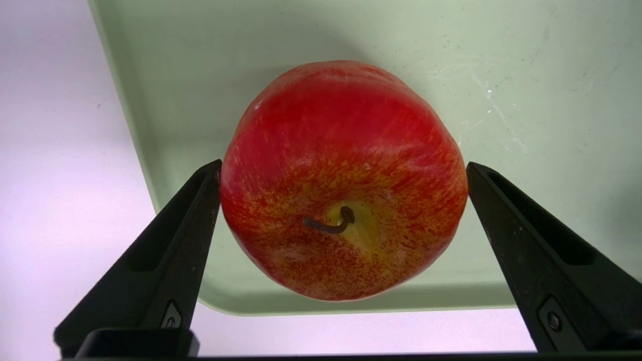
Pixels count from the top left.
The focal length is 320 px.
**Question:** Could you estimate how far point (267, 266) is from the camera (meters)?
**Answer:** Close to 0.097 m.

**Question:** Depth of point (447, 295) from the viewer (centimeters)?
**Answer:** I'd estimate 18.5 cm.

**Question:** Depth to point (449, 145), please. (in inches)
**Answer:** It's 3.4 in away.

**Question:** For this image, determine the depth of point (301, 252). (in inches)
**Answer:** It's roughly 3.7 in from the lens.

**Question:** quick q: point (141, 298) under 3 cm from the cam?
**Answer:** Nope.

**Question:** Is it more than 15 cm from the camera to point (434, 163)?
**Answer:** Nope.

